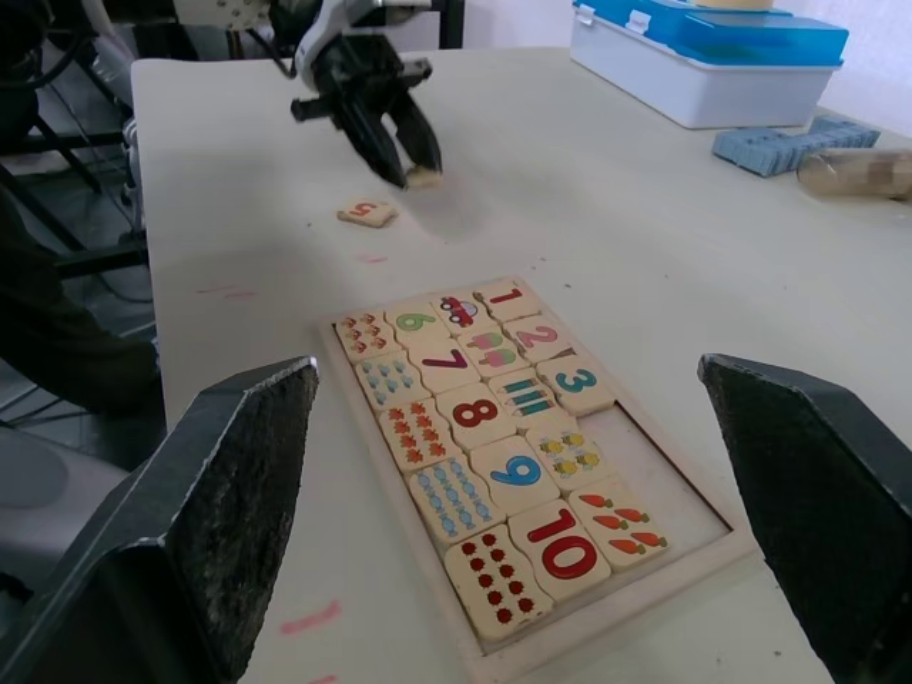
Query: What's the distance to the board from the camera position? [cm] Answer in JSON.
Result: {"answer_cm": 20.5}
Query: how wide would u say the tile seen at (x=492, y=576) is
[cm] Answer in JSON.
Result: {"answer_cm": 2.8}
